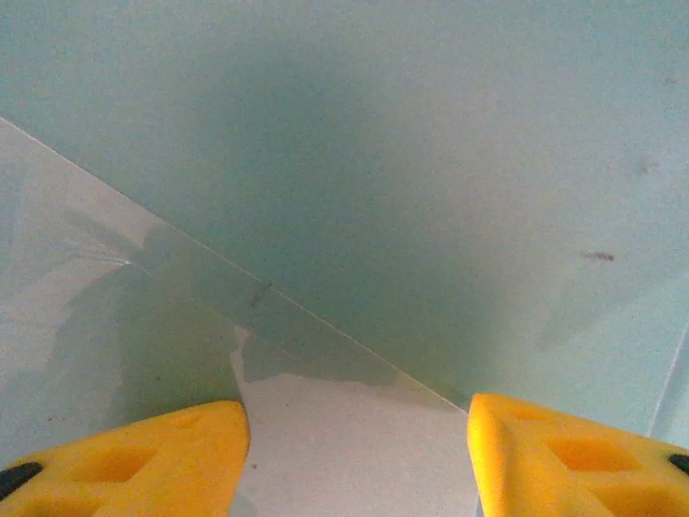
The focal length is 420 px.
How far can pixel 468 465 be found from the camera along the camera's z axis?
4.14 inches

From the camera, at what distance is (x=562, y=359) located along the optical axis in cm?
9.8

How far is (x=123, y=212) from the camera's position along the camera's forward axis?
0.244 feet

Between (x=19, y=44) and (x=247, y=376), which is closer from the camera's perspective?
(x=19, y=44)

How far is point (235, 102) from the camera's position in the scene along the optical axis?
2.80 inches

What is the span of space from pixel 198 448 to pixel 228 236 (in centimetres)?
3.7

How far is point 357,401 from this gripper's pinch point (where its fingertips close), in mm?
3

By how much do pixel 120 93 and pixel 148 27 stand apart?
0.037 feet

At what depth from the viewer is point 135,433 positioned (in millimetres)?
73

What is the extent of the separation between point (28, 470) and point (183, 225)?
4.4 cm

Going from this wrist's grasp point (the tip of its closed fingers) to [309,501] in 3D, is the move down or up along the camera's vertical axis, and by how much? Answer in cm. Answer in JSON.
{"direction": "down", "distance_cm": 2.4}

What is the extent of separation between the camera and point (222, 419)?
83 millimetres

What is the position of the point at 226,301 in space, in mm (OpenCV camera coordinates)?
(-23, 8, 82)

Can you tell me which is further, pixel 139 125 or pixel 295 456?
pixel 295 456

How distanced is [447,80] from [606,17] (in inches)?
1.22

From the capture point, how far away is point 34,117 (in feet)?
0.22

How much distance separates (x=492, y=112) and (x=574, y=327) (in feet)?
0.17

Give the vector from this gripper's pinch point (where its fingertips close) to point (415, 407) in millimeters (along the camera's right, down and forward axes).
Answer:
(15, 0, 4)

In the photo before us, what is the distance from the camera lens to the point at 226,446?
85 mm

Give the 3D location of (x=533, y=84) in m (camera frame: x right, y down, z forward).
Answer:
(0.034, -0.032, 0.077)

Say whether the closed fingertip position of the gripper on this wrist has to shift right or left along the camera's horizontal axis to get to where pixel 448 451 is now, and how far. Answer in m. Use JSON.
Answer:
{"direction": "right", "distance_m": 0.024}

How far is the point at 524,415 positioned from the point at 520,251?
32mm

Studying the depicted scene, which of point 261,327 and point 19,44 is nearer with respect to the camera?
point 19,44

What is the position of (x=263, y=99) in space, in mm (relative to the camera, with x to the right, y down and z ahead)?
(-14, -27, 72)

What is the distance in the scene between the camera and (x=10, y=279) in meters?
0.07
